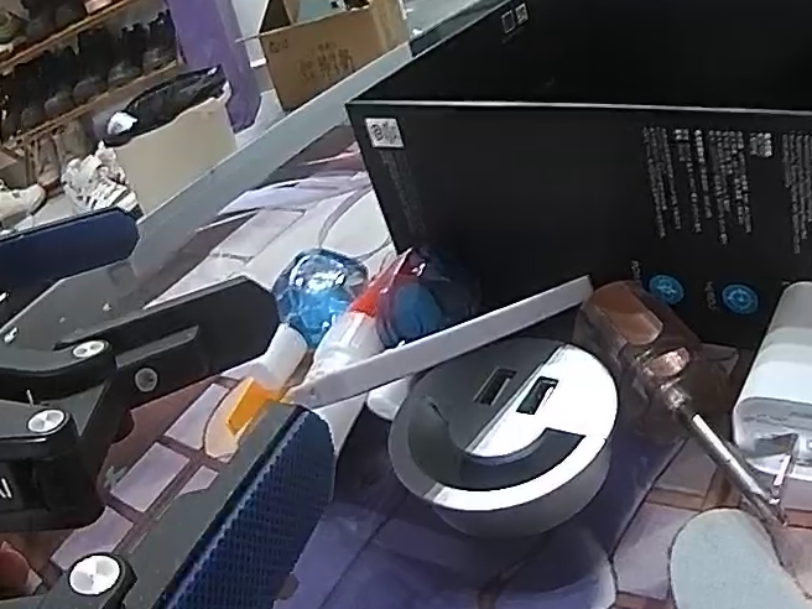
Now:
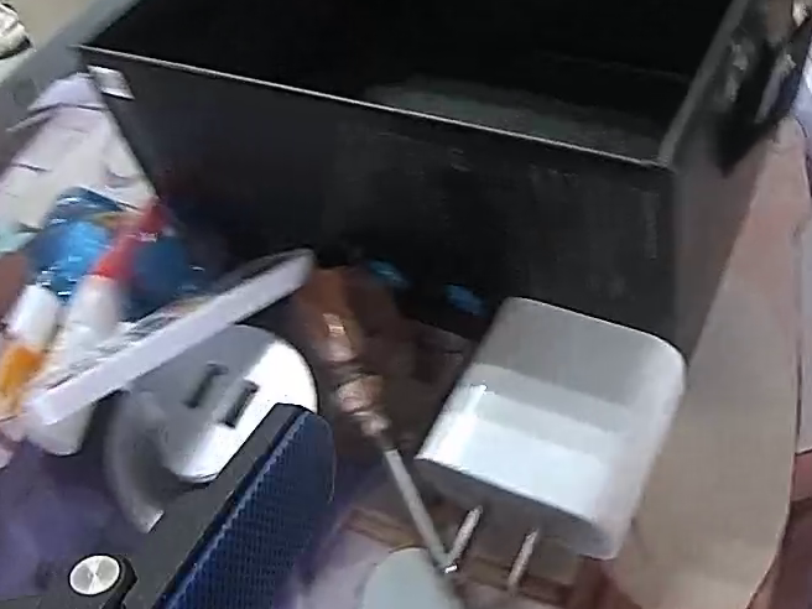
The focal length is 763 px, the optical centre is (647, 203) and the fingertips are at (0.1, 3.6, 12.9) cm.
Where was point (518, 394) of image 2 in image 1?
out of view
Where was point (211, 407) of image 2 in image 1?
[506, 401]
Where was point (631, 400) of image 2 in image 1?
out of view
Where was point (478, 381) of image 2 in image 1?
[780, 340]
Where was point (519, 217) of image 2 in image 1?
[809, 194]
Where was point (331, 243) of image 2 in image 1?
[604, 266]
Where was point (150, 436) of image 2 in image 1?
[438, 432]
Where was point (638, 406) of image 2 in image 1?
out of view
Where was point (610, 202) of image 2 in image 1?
out of view
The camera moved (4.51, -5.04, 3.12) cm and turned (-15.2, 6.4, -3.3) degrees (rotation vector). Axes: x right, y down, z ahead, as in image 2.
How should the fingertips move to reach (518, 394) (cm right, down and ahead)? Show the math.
Match in image 1: out of view, so can't triangulate
Depth by eye ≈ 14.7 cm
Right of the camera ≈ -2.6 cm
Down from the camera ≈ 3.8 cm
Offset = (right, down, depth) - fingertips = (-2.6, 3.8, 14.7) - (0.1, 3.6, 12.9) = (-2.7, 0.2, 1.8) cm
Would closing now pinch that exact spot? no
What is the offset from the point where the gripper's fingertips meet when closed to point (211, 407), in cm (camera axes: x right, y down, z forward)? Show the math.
Match in image 1: (506, 401)
Lens distortion: too large to triangulate
Depth by eye ≈ 15.2 cm
Right of the camera ≈ -10.2 cm
Down from the camera ≈ 4.8 cm
Offset = (right, down, depth) - fingertips = (-10.2, 4.8, 15.2) - (0.1, 3.6, 12.9) = (-10.3, 1.2, 2.3) cm
Would closing now pinch that exact spot? no
